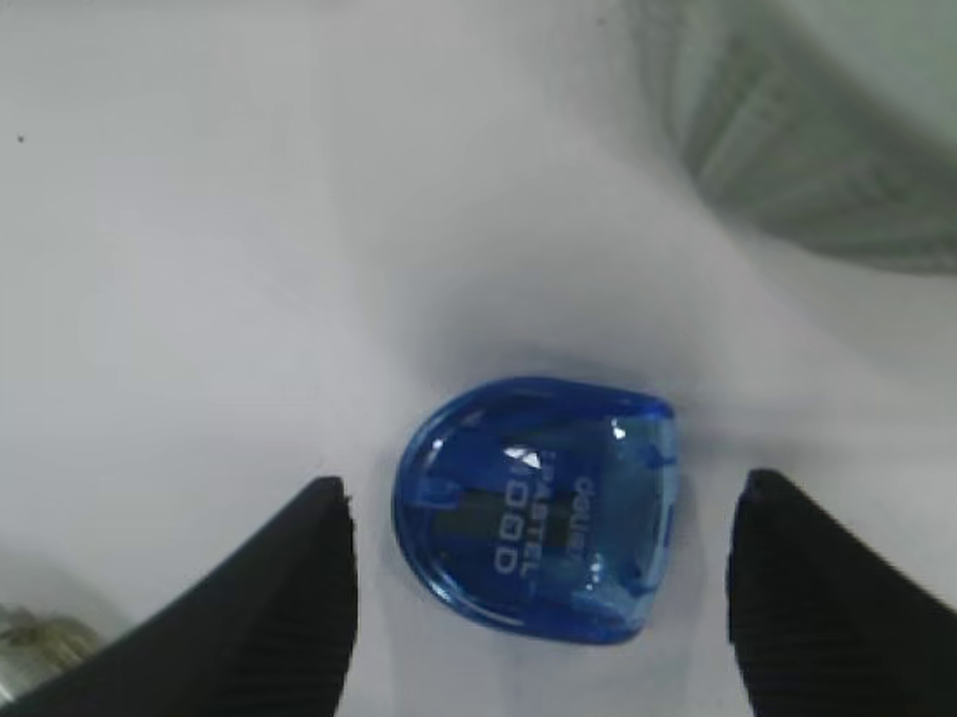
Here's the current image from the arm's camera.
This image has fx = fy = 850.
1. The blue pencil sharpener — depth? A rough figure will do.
12 centimetres
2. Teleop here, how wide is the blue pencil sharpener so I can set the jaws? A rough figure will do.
4 centimetres
